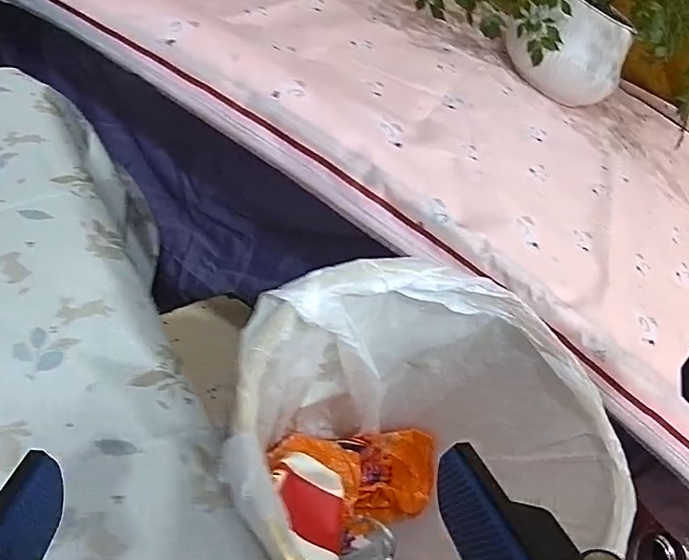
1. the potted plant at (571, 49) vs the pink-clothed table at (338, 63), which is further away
I think the potted plant.
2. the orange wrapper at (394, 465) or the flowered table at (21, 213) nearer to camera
The flowered table sits closer.
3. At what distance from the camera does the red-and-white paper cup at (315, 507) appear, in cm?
About 40.3 cm.
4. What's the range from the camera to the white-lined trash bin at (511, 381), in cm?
Its depth is about 40.0 cm.
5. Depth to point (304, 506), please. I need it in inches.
About 15.7 in from the camera.
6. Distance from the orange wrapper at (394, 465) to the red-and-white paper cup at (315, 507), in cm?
I get 8.7 cm.
